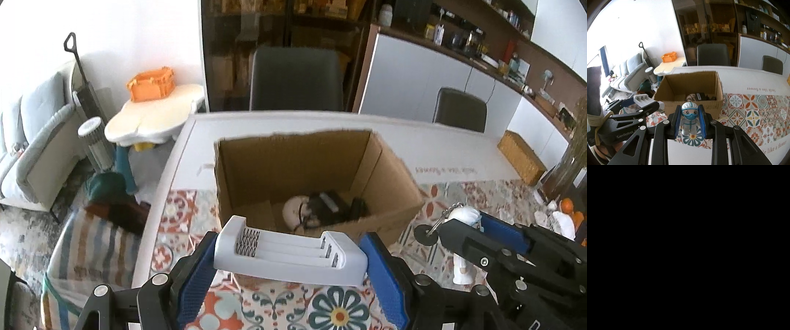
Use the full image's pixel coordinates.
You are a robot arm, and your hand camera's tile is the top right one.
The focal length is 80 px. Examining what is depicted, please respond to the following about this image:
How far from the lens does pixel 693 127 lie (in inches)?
4.29

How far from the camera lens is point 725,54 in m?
0.793

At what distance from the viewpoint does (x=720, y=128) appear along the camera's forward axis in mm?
64

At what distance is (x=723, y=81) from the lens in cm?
47.4

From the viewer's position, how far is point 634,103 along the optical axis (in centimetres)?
16.7

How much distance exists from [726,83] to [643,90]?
0.575 metres

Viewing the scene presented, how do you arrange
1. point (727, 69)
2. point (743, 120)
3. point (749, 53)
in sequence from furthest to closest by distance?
point (749, 53) → point (727, 69) → point (743, 120)

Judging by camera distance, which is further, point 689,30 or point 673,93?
point 689,30

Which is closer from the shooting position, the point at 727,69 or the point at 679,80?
the point at 679,80

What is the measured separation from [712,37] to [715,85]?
0.995m

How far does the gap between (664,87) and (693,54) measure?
3.591 feet

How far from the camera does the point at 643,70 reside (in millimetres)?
1722

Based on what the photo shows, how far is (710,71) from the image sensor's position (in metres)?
0.312

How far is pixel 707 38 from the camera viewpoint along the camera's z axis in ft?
3.238

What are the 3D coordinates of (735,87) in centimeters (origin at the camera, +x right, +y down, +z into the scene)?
(28.1, -0.2, 41.9)

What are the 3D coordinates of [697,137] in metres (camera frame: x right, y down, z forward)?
(0.030, 0.204, 0.268)

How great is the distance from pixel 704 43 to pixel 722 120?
114.0cm
